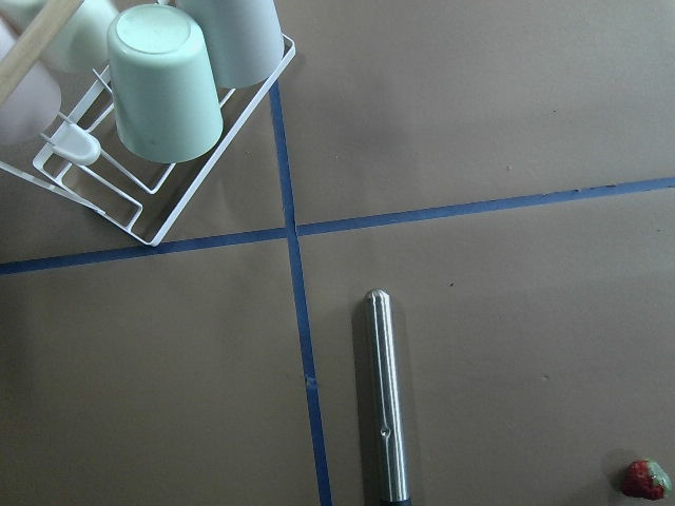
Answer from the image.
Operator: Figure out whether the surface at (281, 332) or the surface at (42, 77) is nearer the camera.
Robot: The surface at (42, 77).
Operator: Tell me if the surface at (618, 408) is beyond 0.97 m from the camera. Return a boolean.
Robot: False
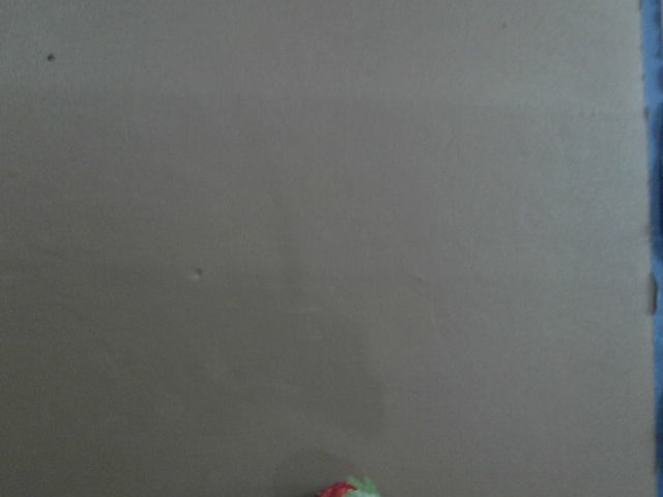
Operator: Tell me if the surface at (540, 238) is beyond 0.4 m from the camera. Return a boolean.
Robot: False
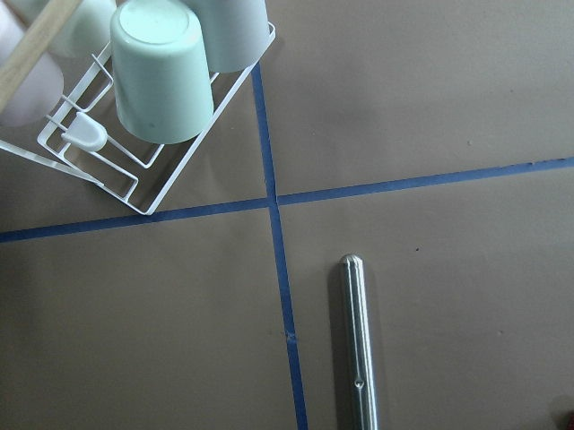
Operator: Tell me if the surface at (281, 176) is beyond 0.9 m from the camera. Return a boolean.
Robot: False
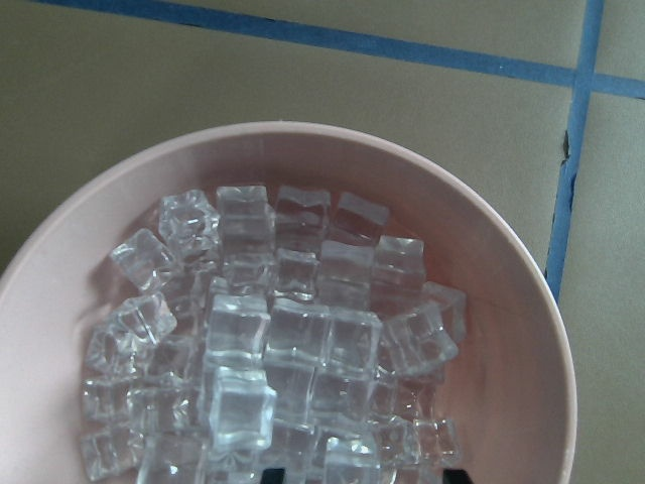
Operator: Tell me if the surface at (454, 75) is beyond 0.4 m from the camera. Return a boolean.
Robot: False
